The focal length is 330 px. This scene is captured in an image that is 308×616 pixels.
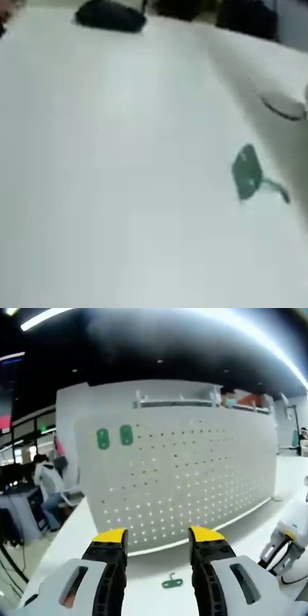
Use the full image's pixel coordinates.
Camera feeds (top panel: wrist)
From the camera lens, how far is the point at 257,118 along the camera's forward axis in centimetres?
31.4

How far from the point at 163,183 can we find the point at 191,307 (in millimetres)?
86

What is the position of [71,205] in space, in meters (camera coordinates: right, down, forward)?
(-0.047, 0.029, 0.182)

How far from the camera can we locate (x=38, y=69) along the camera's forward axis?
30.2cm

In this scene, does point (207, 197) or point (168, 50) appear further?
point (168, 50)

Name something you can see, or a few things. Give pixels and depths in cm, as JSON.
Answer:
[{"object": "black mouse", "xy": [111, 14], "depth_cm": 41.8}]

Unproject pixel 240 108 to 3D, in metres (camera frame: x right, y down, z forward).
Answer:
(0.086, -0.045, 0.322)

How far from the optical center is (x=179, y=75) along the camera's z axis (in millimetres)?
349

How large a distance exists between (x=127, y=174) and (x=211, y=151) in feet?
0.248

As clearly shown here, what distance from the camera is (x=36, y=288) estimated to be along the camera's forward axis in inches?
5.42

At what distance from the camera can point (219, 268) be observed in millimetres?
171

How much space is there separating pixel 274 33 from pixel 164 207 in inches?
97.30

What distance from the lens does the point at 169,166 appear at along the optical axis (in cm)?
22.7

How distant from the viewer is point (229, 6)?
2.438 meters

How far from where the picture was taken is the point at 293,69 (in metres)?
0.475

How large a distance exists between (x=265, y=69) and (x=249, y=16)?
85.07 inches

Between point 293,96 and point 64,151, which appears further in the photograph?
point 293,96

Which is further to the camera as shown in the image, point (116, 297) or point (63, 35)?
point (63, 35)
